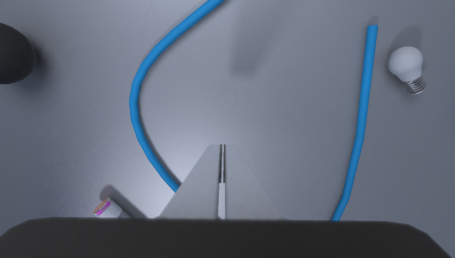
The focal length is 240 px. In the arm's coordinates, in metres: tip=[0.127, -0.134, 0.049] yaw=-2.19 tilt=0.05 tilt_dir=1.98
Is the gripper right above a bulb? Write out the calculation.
Bulb: pixel (408, 68)
Going straight down, the gripper lands at: (224, 123)
Offset right in the image ≈ 0.121 m
Offset up in the image ≈ 0.051 m
Image right, in the arm's axes = (cos(yaw), sin(yaw)) = (cos(-2.19), sin(-2.19)) = (-0.580, -0.814)
Image up, in the arm's axes = (-sin(yaw), cos(yaw)) = (0.814, -0.580)
Move = offset right * image right + offset up * image up = 0.121 * (-0.580, -0.814) + 0.051 * (0.814, -0.580) = (-0.029, -0.128) m
Target = tip + move = (0.127, -0.134) + (-0.029, -0.128) = (0.098, -0.262) m
Distance to move = sqrt((-0.029)^2 + (-0.128)^2) = 0.131 m
Lined up (within 0.02 m)? 0.131 >= 0.02, so no
